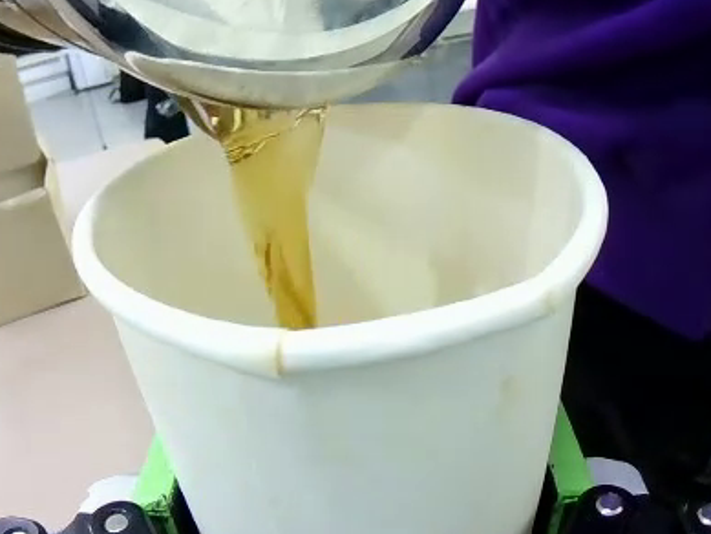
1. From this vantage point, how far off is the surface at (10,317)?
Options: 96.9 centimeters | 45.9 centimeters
45.9 centimeters
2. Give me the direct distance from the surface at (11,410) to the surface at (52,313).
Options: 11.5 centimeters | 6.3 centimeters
11.5 centimeters
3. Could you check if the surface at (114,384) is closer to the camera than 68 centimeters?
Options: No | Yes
Yes
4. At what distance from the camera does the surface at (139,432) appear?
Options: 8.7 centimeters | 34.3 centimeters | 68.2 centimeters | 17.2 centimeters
34.3 centimeters
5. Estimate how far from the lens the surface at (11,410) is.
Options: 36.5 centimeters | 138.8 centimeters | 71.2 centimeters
36.5 centimeters
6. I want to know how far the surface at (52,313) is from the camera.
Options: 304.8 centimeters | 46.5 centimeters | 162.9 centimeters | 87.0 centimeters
46.5 centimeters
